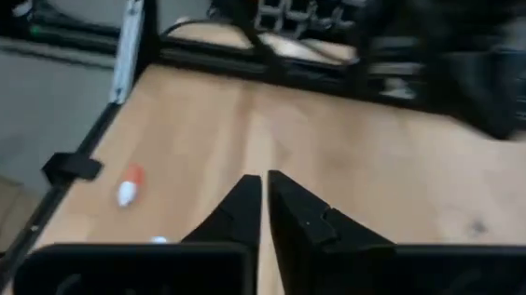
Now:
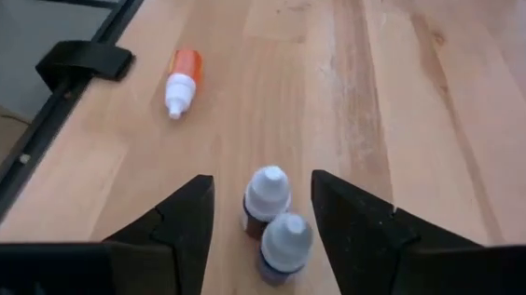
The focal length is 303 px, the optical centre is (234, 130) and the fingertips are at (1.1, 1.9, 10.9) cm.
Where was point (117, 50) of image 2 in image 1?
[92, 161]
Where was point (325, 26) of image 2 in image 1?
[223, 146]
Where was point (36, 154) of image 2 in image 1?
[41, 225]
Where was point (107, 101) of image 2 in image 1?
[84, 193]
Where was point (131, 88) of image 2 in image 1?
[98, 185]
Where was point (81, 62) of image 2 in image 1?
[70, 168]
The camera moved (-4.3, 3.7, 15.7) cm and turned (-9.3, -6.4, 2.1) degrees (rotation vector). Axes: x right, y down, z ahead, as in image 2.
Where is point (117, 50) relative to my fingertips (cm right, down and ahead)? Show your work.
Match in image 1: (92, 161)
Lens distortion: small
With the camera's turn undone = (92, 161) rotated by (9.3, 6.4, -2.1) degrees = (132, 116)
Disparity in y = 116 - 50 = 66 px
Pixels from centre = 116 - 130 = -14 px
Depth = (focal length * move down - pixels from centre * move ahead) / disparity = (303 * 3.7 - (-14) * 15.7) / 66 = (1121.1 - (-219.8)) / 66 = 1340.9 / 66 = 20.3 cm
Right of the camera = (x - centre x) * depth / focal length = (117 - 234) * 20.3 / 303 = -7.8 cm
Down from the camera = (y - centre y) * depth / focal length = (50 - 130) * 20.3 / 303 = -5.4 cm
From the fingertips = (right, down, depth) - fingertips = (-7.8, -5.4, 20.3) - (1.1, 1.9, 10.9) = (-8.9, -7.3, 9.4) cm
Between the fingers? no
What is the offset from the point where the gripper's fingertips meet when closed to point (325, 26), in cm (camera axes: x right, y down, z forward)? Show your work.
Match in image 1: (223, 146)
Lens distortion: small
With the camera's turn undone = (223, 146) rotated by (9.3, 6.4, -2.1) degrees = (257, 96)
Disparity in y = 96 - 26 = 70 px
Pixels from centre = 96 - 130 = -34 px
Depth = (focal length * move down - pixels from centre * move ahead) / disparity = (303 * 3.7 - (-34) * 15.7) / 70 = (1121.1 - (-533.8)) / 70 = 1654.9 / 70 = 23.6 cm
Right of the camera = (x - centre x) * depth / focal length = (325 - 234) * 23.6 / 303 = 7.1 cm
Down from the camera = (y - centre y) * depth / focal length = (26 - 130) * 23.6 / 303 = -8.1 cm
From the fingertips = (right, down, depth) - fingertips = (7.1, -8.1, 23.6) - (1.1, 1.9, 10.9) = (6.0, -10.0, 12.7) cm
Between the fingers? no
